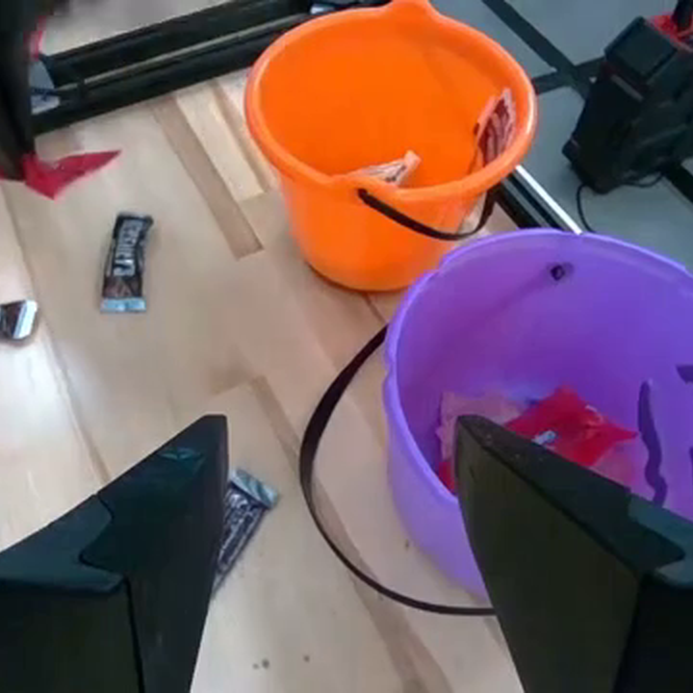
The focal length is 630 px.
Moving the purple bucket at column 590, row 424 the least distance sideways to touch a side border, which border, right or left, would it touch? right
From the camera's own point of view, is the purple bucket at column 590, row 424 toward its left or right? right
